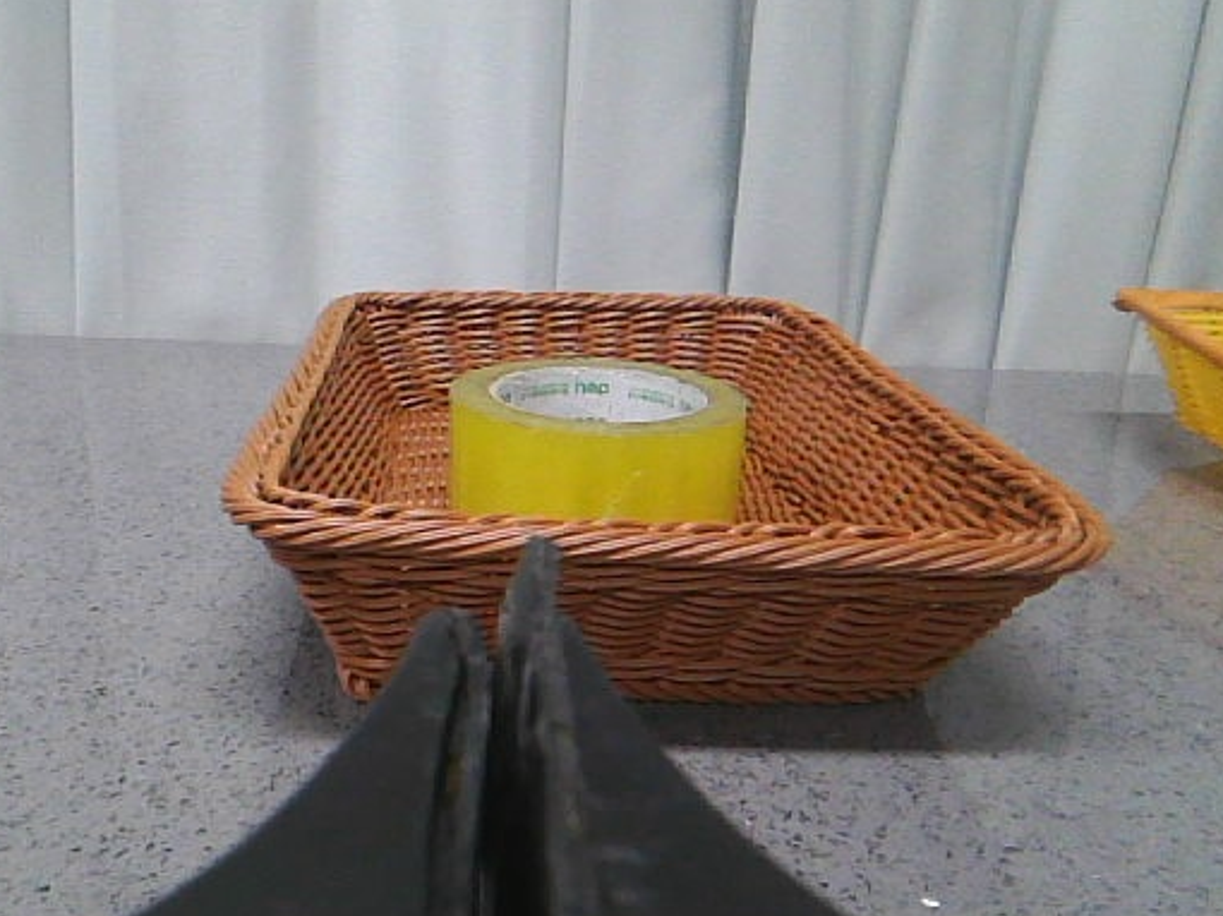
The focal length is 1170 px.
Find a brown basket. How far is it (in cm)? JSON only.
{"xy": [665, 552], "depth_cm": 29.4}
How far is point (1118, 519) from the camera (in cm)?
52.4
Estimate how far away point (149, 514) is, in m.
0.483
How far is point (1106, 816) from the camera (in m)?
0.305
